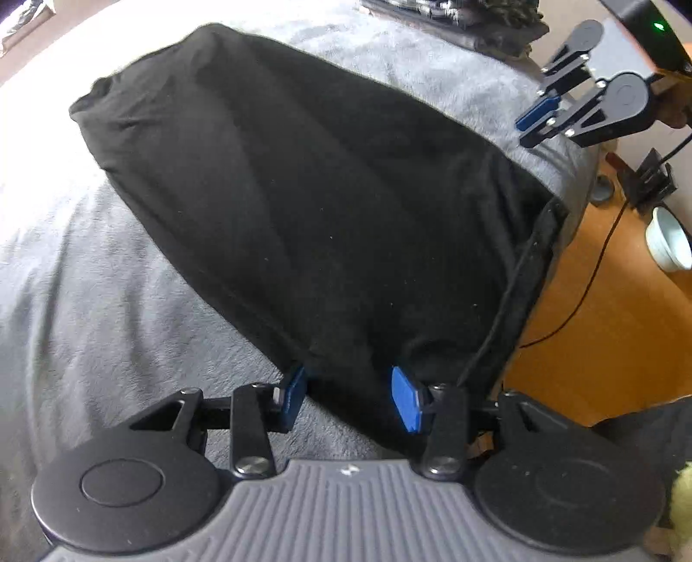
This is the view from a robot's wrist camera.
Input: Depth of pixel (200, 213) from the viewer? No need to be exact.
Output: 20 cm
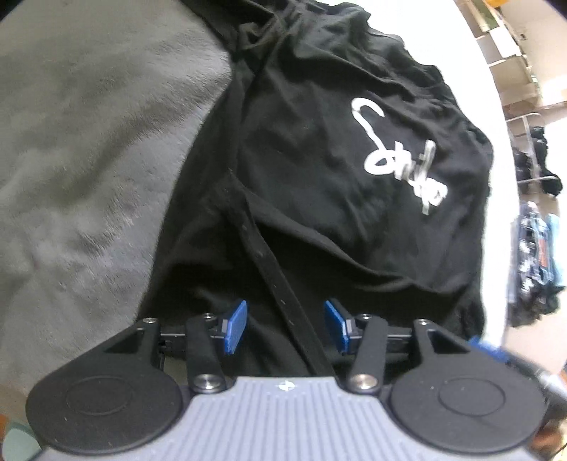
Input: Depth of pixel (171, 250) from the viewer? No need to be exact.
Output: 16 cm
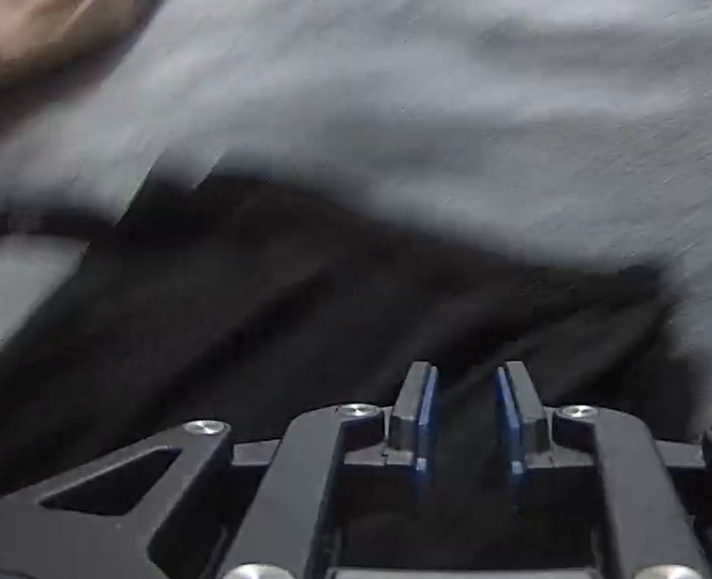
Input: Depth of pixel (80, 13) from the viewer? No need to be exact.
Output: 44 cm
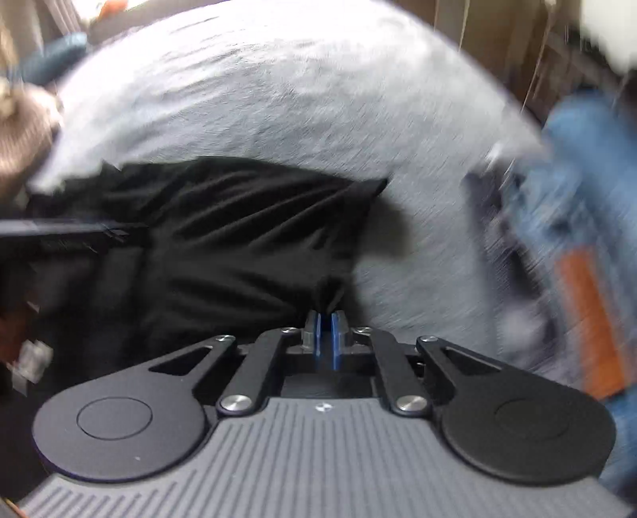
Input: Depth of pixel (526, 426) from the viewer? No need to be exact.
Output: 4 cm
